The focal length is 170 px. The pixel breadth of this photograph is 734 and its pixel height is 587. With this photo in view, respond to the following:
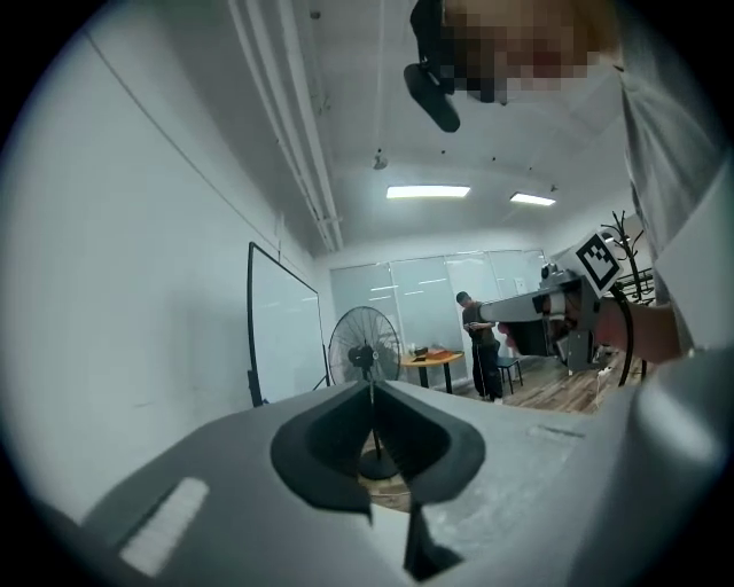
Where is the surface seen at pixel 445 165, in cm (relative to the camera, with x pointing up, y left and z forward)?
(220.7, -129.0, 235.9)

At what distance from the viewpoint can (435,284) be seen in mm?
2933

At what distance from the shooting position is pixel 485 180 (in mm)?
2506

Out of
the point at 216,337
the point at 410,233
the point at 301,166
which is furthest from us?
the point at 410,233

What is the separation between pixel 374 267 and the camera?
9.766ft

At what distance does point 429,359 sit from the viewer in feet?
6.571

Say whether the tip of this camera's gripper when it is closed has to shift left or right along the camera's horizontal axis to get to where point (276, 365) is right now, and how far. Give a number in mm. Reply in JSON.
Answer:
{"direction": "left", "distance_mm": 464}

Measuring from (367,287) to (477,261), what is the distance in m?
2.234

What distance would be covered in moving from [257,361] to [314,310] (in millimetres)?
1052

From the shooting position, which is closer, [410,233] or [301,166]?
[301,166]

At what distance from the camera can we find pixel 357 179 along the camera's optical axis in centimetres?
239.7

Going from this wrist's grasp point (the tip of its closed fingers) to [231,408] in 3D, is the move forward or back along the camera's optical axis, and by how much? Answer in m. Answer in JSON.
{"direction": "forward", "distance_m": 0.562}

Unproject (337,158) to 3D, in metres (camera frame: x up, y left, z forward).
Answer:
(2.034, 0.451, 2.132)

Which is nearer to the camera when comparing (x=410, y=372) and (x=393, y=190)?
(x=393, y=190)

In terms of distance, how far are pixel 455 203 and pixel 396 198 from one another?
4.199 feet

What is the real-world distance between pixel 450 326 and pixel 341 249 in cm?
233.3

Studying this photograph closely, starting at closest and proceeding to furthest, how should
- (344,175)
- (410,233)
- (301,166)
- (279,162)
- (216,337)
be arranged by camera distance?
(216,337) < (301,166) < (279,162) < (344,175) < (410,233)

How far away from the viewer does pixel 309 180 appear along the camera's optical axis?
145.7cm

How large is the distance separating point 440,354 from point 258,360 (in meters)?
1.934

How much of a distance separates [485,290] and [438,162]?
7.984 feet

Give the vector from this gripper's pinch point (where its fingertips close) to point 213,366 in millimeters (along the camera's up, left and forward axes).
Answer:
(-288, 766, 541)

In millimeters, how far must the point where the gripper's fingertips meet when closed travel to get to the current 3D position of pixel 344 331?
1213

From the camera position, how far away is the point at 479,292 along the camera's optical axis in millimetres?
2923

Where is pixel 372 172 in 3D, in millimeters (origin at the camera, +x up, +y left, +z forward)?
(1880, -55, 2286)

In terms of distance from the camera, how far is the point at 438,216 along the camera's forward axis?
127.32 inches

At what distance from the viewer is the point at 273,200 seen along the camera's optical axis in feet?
5.218
